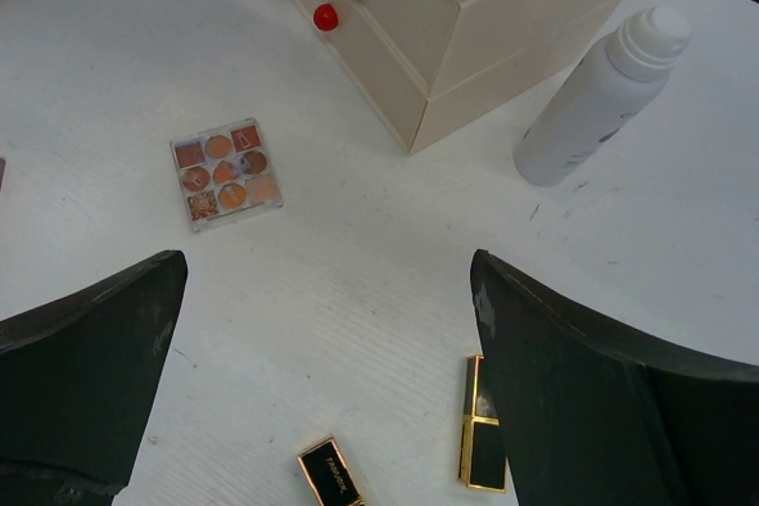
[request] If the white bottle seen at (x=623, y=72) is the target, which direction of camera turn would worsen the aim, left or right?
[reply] left
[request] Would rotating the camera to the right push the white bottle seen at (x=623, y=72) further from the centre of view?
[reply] no
